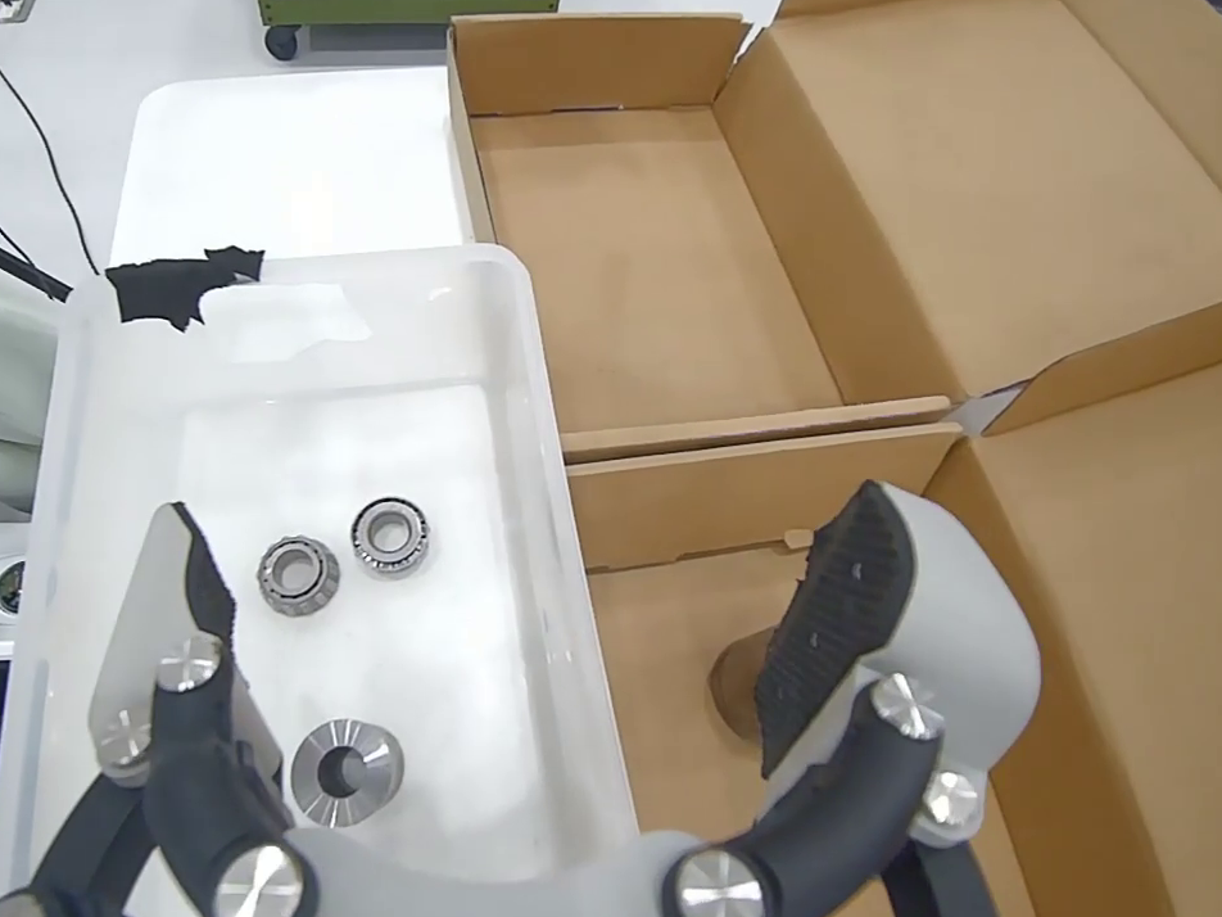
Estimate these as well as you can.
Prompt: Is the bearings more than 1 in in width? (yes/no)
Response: Yes.

